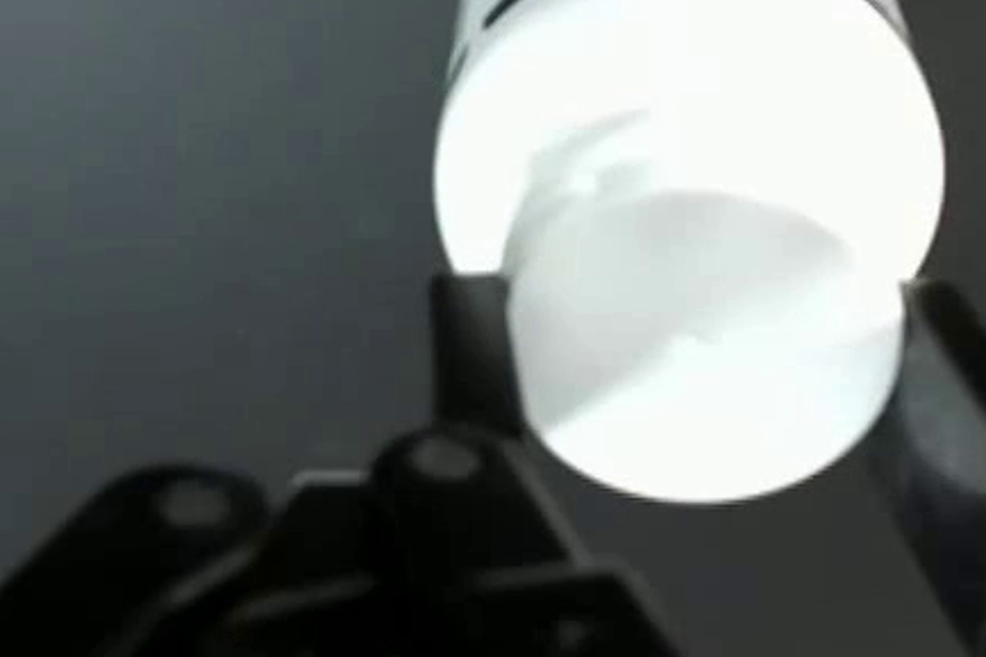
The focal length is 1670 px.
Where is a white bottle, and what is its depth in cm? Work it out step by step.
Location: (694, 28)
Edges: (447, 91), (943, 173)
Apparent size = √((943 - 447)² + (173 - 91)²) = 503 px
Real size ≈ 5.2 cm
Depth = focal length · real size / apparent size = 1670 · 5.2 / 503 = 17.3 cm
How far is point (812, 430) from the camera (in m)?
0.17
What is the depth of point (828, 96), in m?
0.16
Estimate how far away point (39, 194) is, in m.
0.33
